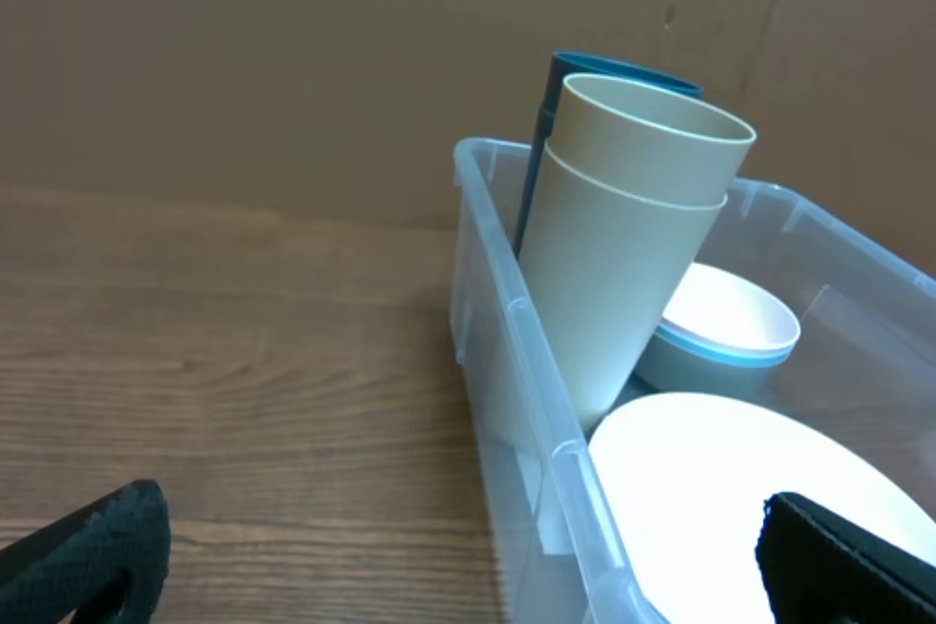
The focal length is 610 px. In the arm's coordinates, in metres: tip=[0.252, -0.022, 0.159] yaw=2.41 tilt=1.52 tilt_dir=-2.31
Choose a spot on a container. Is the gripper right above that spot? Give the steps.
Container: at (914, 379)
Where the gripper would land: below the picture
Gap right in the picture ≈ 0.285 m
Gap up in the picture ≈ 0.220 m
Picture right, in the arm's axes = (cos(yaw), sin(yaw)) = (cos(2.41), sin(2.41)) = (-0.744, 0.668)
Picture up, in the arm's axes = (-sin(yaw), cos(yaw)) = (-0.668, -0.744)
Move = gap right * picture right + gap up * picture up = 0.285 * (-0.744, 0.668) + 0.220 * (-0.668, -0.744) = (-0.359, 0.027) m
New position = tip + move = (0.252, -0.022) + (-0.359, 0.027) = (-0.107, 0.005) m
Distance to move = sqrt((-0.359)^2 + 0.027^2) = 0.360 m
Lined up (within 0.02 m)? 0.360 >= 0.02, so no
